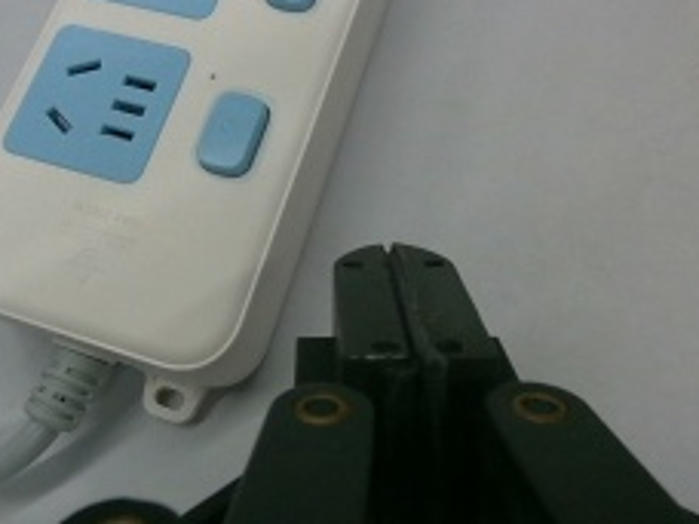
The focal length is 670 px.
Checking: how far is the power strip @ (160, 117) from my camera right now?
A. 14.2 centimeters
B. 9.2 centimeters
A.
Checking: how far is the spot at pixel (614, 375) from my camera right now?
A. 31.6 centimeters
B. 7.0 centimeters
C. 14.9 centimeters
C.
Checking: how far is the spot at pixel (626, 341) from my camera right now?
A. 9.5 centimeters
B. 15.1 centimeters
B.
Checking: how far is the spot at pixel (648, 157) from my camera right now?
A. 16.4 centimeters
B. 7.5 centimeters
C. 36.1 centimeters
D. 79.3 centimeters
A.
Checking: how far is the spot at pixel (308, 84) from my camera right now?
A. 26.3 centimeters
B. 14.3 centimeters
B.
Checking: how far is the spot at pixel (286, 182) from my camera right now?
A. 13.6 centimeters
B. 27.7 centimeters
A.
